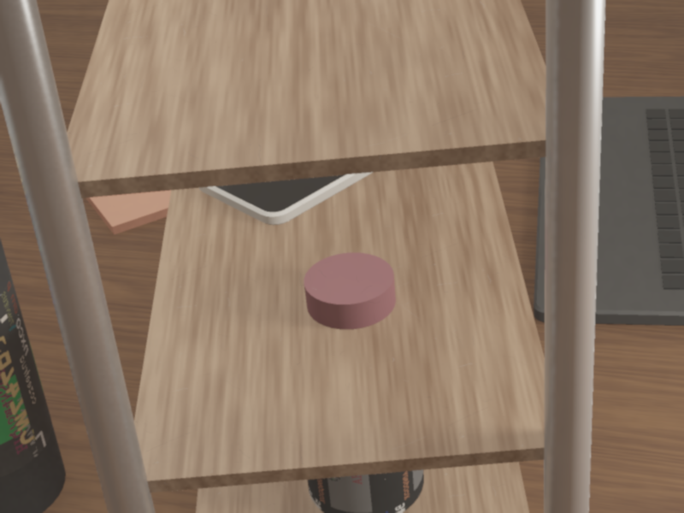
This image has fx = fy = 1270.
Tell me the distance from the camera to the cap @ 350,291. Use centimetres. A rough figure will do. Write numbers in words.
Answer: sixty-two centimetres
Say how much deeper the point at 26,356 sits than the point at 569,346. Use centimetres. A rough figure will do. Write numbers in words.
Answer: twenty-two centimetres
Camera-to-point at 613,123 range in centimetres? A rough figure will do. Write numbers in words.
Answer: one hundred seven centimetres
